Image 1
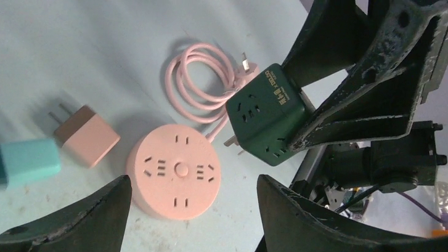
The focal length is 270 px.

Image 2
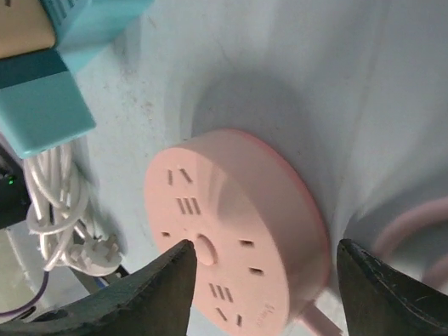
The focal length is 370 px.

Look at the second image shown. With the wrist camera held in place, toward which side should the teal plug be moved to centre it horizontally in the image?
right
